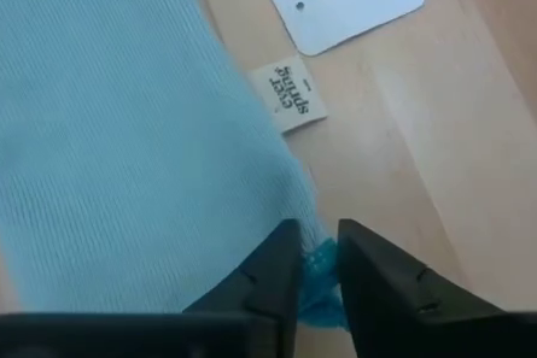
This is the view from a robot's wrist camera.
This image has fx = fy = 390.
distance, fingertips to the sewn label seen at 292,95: 4.9 cm.
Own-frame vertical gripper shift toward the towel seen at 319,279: Down.
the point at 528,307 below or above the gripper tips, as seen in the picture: Below.
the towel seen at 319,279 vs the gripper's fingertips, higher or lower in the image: Lower.
